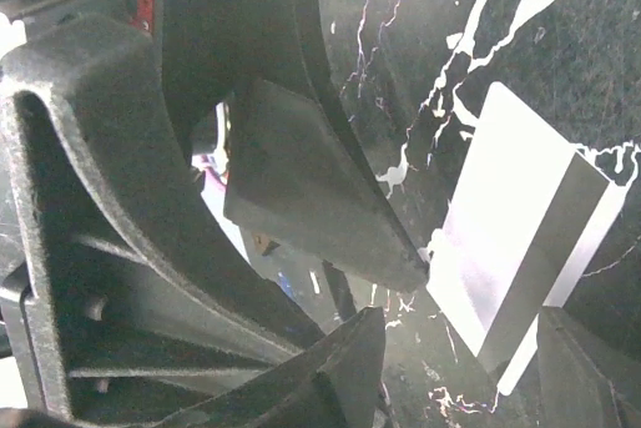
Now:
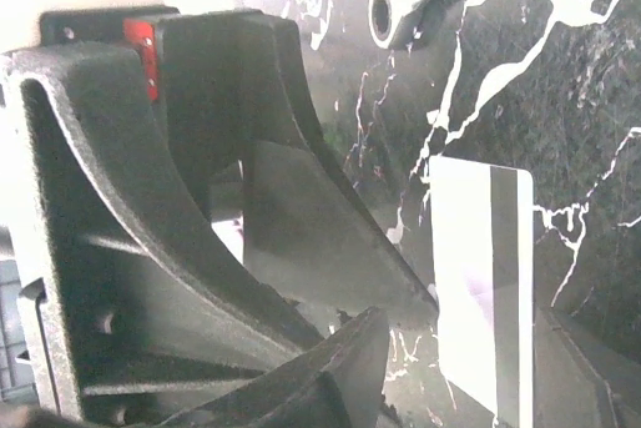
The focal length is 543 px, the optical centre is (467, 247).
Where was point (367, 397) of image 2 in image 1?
moved
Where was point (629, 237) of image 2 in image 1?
out of view
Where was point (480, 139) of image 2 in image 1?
[513, 66]
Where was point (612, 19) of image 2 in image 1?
out of view
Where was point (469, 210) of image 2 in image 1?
[492, 147]
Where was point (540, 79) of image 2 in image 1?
out of view
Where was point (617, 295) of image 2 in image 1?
out of view
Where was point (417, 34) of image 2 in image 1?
out of view
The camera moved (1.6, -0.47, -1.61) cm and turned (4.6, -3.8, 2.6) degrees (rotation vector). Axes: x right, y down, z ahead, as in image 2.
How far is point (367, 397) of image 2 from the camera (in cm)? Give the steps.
Match in image 1: it moved, so can't triangulate
Depth: about 12.0 cm
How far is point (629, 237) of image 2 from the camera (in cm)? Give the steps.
Match in image 1: out of view, so can't triangulate
Depth: about 12.4 cm
